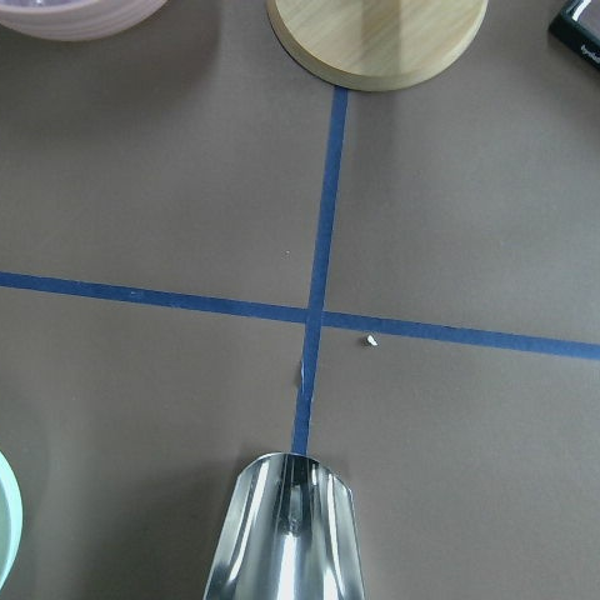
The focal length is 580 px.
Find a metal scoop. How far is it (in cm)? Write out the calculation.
Pixel: (289, 536)
Edge pixels: (224, 526), (354, 526)
Span in pixels = 354 - 224 = 130 px
Physical span ≈ 8.0 cm
Distance from the camera = focal length · physical span / span in pixels = 580 · 8.0 / 130 = 35.7 cm
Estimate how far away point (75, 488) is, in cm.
38.3
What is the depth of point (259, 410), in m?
0.379
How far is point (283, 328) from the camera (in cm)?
38.3
